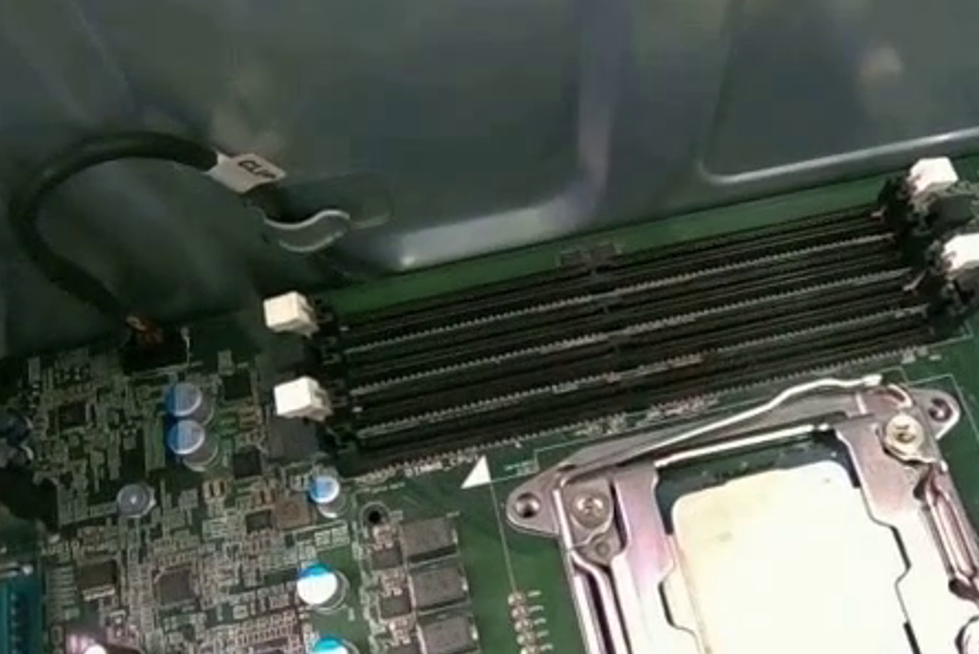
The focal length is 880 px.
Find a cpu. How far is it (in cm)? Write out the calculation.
Position in the image: (790, 575)
Edges: (692, 605), (901, 551)
Size in the image = sqrt((901 - 692)**2 + (605 - 551)**2) = 216 px
Real size ~ 4.4 cm
Depth = focal length * real size / size in the image = 880 * 4.4 / 216 = 17.9 cm
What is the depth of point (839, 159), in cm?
21.0
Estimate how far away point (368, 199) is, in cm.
18.7
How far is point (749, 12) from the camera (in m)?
0.159
